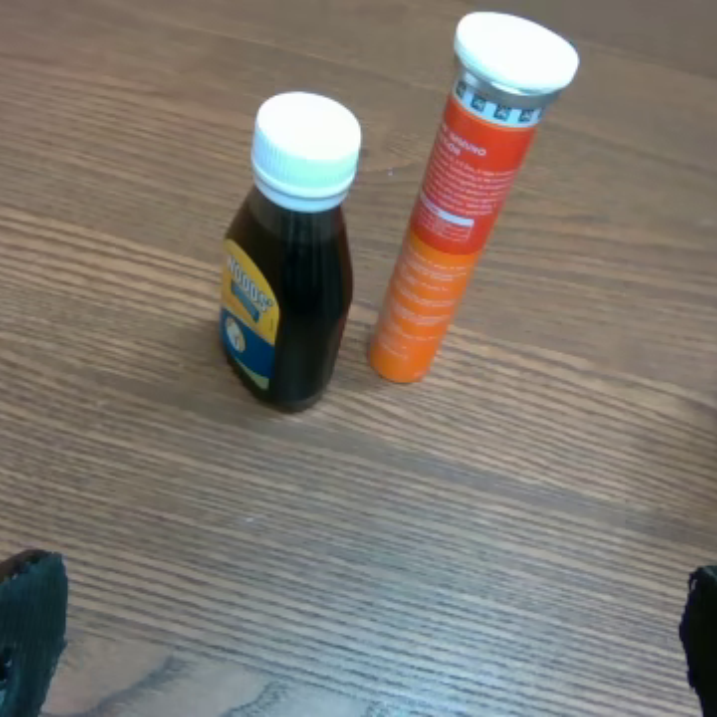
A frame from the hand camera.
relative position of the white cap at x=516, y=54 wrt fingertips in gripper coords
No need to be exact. Right: 4 cm, up: 7 cm, forward: 12 cm
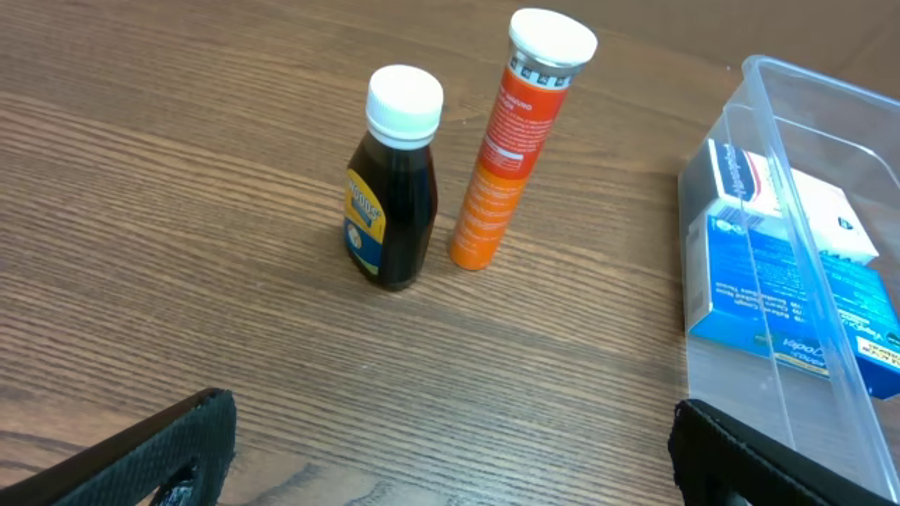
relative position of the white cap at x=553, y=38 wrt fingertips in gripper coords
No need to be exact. Right: 4 cm, up: 7 cm, forward: 12 cm
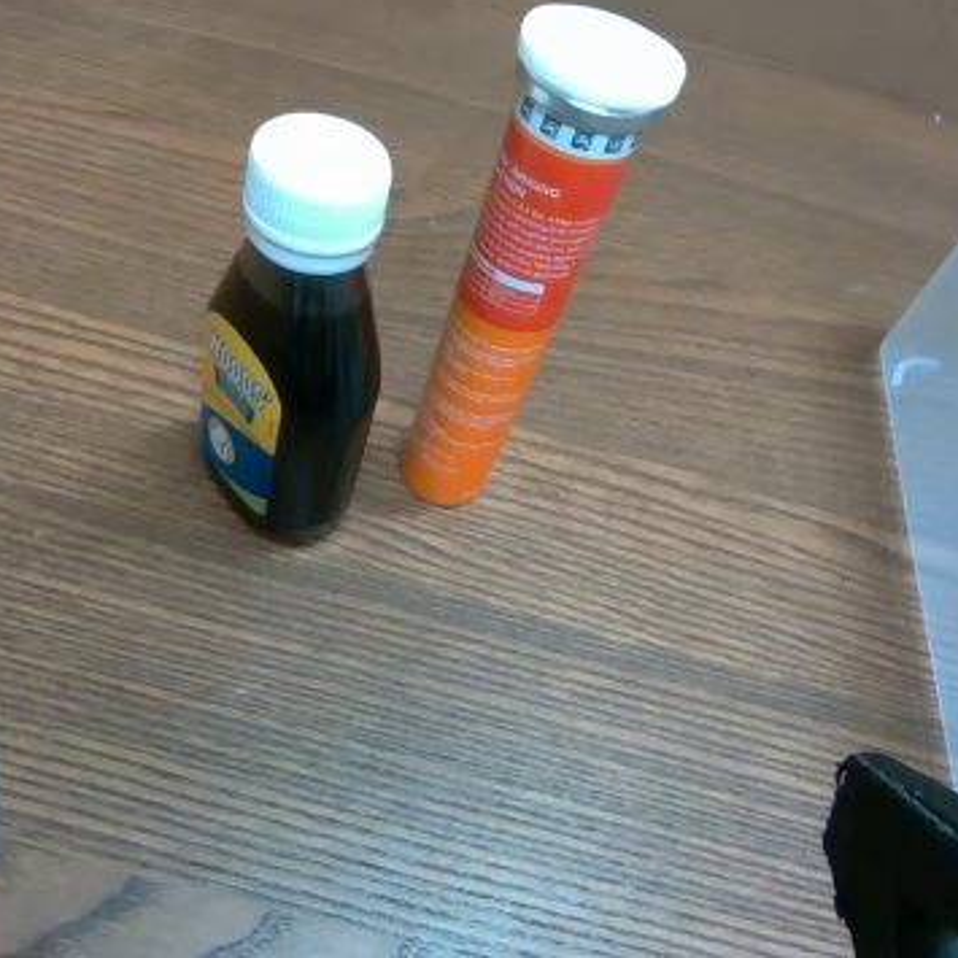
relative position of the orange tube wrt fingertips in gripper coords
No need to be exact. Right: 3 cm, up: 3 cm, forward: 13 cm
